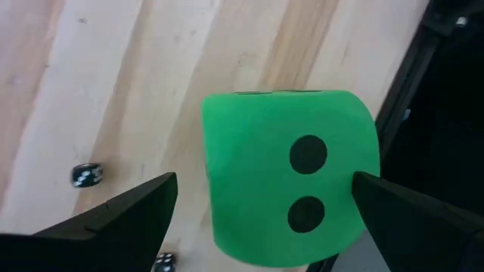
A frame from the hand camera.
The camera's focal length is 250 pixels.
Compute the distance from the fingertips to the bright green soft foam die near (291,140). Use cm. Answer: About 2.2 centimetres.
